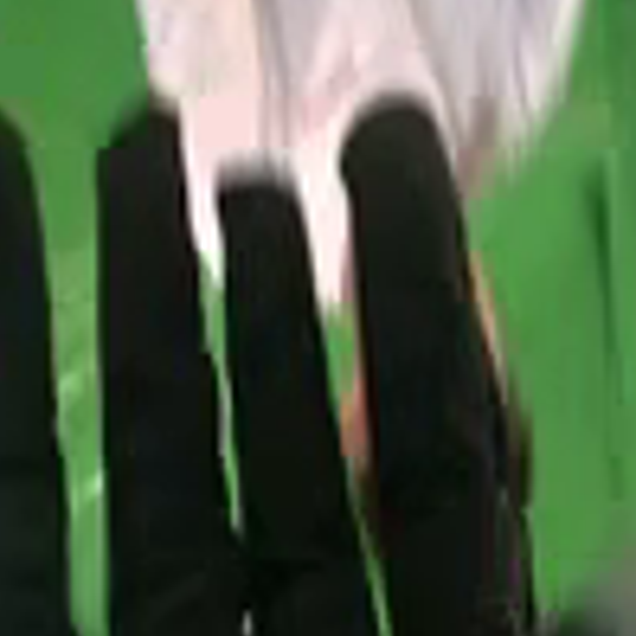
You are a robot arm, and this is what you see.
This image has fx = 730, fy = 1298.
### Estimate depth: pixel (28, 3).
about 1.21 m

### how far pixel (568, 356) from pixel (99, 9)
about 0.96 m

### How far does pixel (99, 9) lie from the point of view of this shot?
about 1.23 m

